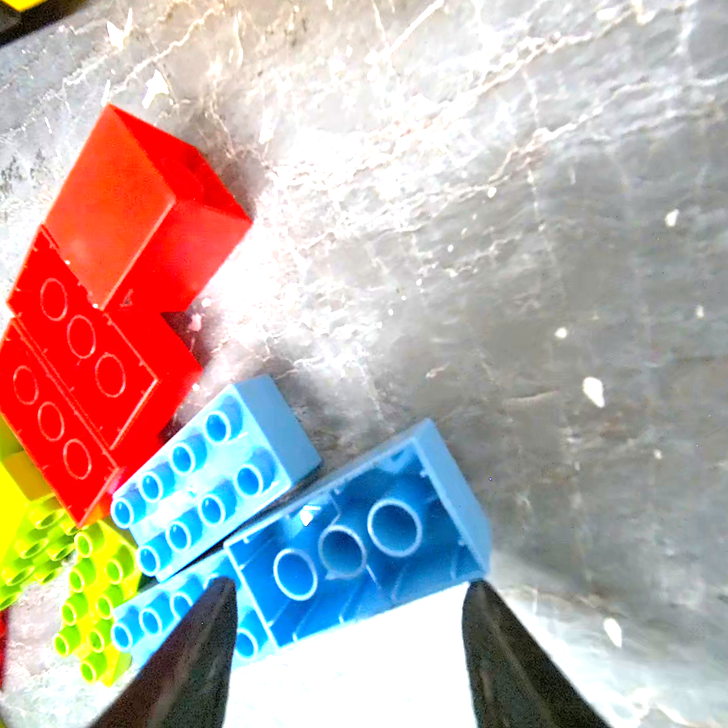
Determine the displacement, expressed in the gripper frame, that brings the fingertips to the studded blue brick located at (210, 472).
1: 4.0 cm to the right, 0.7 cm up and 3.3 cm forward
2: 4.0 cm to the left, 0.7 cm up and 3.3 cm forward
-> 2
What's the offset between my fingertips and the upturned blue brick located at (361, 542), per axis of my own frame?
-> 0.4 cm to the right, 0.7 cm up and 0.8 cm forward.
